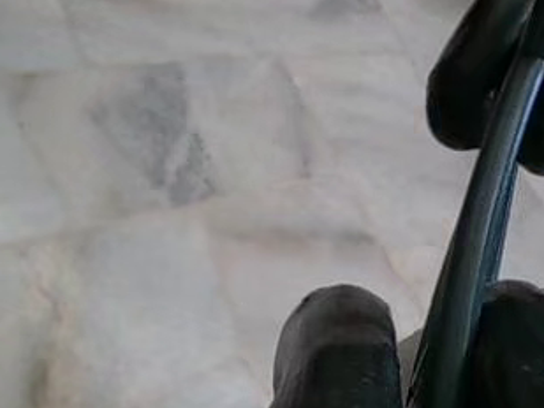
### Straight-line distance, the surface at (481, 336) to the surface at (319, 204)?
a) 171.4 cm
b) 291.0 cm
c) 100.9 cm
c

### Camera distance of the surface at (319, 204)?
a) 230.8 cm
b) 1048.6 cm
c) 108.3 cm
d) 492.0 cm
c

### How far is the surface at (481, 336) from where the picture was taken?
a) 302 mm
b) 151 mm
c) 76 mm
c

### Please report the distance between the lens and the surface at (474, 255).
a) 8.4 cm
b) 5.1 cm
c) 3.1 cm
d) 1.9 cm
a

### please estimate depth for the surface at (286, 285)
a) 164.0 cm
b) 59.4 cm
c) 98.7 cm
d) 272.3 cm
c

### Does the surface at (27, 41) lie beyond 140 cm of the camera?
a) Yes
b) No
b

